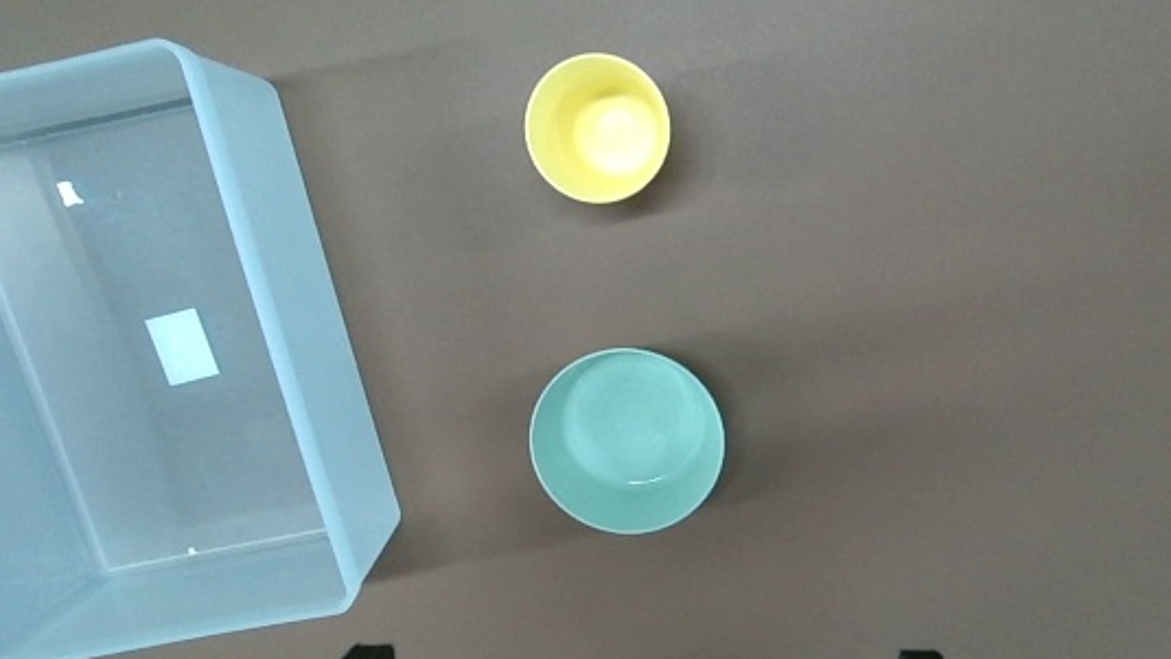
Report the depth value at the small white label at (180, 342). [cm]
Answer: Roughly 55.6 centimetres
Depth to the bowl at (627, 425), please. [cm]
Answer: Roughly 56.5 centimetres
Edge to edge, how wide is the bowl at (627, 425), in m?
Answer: Roughly 0.123 metres
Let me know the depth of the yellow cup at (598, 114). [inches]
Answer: Roughly 20.6 inches
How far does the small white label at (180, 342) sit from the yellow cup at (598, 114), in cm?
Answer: Roughly 31.6 centimetres
